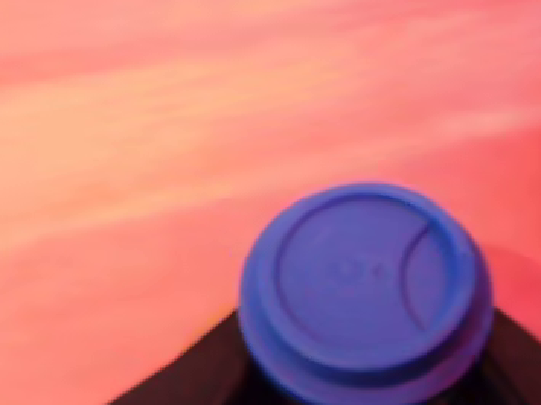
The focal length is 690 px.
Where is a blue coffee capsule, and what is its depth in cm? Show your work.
Location: (364, 290)
Edges: (277, 215), (450, 388)
Size in the image = sqrt((450 - 277)**2 + (388 - 215)**2) = 245 px
Actual size ~ 3.1 cm
Depth = focal length * actual size / size in the image = 690 * 3.1 / 245 = 8.7 cm
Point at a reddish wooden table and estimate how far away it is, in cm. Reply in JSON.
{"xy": [147, 76], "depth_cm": 17.6}
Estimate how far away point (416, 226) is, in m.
0.096
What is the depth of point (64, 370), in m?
0.126
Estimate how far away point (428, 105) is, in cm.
17.3
